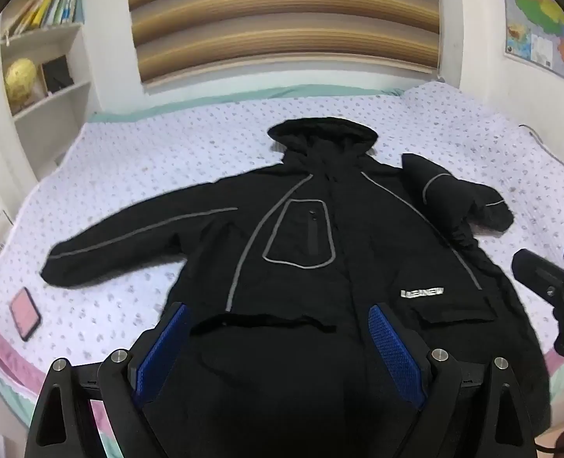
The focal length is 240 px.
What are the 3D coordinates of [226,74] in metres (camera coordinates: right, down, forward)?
(-0.248, -0.684, 0.889)

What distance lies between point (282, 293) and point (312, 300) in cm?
4.0

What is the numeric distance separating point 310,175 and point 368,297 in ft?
1.041

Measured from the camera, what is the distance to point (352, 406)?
18.6 centimetres

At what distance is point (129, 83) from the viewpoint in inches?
32.73

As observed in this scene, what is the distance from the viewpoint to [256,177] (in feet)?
1.704

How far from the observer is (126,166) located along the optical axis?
65.0 centimetres

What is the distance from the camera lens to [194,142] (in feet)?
2.379

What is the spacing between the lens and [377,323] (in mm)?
96

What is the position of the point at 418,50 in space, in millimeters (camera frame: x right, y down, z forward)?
(640, -846, 761)

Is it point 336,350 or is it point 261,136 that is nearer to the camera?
point 336,350

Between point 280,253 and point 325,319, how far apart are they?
129 mm

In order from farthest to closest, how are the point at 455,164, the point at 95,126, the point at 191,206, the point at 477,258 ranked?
the point at 95,126 → the point at 455,164 → the point at 191,206 → the point at 477,258

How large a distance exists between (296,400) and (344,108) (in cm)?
92.5

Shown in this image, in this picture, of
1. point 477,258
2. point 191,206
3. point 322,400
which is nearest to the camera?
point 322,400

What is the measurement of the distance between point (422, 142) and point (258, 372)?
780 millimetres

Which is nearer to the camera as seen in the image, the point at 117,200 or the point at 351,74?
the point at 117,200

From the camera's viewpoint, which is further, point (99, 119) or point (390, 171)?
point (99, 119)

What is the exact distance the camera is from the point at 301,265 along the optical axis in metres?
0.341

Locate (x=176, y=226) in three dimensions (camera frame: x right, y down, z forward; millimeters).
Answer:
(-173, -4, 371)

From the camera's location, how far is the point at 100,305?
1.055 ft

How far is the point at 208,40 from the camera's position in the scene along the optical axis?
759mm

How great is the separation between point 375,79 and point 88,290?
1.274 m
